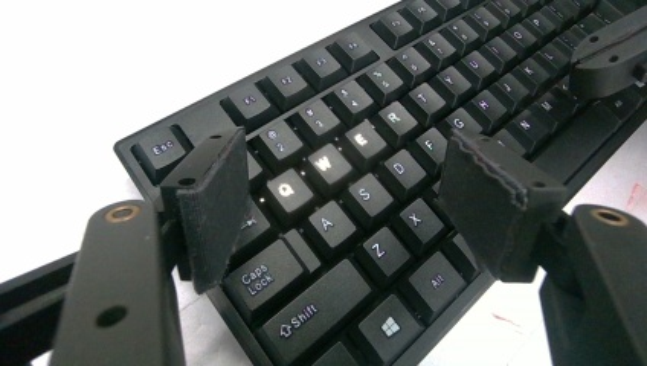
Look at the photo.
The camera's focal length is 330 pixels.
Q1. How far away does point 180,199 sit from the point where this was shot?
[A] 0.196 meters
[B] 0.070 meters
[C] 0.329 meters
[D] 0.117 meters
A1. B

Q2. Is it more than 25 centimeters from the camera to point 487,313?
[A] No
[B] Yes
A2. A

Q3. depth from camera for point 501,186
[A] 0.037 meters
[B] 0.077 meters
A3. B

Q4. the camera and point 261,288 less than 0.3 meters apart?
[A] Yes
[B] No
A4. A

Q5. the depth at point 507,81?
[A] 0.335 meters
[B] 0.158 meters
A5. B

